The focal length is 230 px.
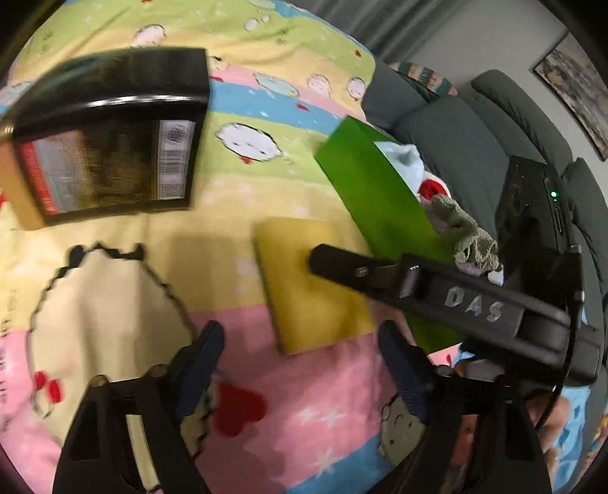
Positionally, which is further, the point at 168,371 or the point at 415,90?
the point at 415,90

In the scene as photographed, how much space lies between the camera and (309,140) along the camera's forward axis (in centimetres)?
30.3

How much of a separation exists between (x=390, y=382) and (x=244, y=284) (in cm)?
14.5

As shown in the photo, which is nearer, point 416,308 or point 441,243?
point 416,308

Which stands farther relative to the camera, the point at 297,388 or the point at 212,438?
the point at 297,388

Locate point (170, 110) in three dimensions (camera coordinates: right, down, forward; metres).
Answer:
(-0.063, -0.071, 0.082)

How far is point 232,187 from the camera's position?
193 mm

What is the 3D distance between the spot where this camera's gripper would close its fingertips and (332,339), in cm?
2.3

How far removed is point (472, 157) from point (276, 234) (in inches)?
30.98

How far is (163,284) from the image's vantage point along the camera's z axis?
12.7 cm

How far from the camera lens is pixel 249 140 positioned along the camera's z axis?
240 mm

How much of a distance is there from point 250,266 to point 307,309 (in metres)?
0.056

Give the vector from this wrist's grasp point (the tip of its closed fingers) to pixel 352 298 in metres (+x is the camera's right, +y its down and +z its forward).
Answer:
(0.035, -0.009, 0.025)

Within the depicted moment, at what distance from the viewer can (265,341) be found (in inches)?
5.62

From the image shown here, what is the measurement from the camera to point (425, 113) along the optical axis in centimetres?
64.6

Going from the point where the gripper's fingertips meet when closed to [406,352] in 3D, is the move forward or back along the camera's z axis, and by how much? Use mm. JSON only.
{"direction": "back", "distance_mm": 47}

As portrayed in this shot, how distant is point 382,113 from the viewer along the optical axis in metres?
0.677

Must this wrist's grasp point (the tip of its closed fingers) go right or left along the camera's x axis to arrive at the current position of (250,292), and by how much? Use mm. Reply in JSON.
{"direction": "left", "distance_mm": 34}

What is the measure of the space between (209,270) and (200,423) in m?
0.097

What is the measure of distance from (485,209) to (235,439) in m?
0.799

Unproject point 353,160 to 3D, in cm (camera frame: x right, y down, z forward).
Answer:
(5.7, -10.9, 23.8)

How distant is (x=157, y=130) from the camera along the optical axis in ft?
0.286

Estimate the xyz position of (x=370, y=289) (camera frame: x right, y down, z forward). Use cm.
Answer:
(3.1, 1.3, 10.3)

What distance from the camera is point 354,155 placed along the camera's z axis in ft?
0.772

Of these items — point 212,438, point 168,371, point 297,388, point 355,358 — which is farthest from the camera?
point 355,358

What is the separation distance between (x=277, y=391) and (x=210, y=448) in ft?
0.183

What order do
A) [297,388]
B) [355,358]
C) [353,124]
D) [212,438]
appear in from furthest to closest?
[353,124] > [355,358] > [297,388] > [212,438]
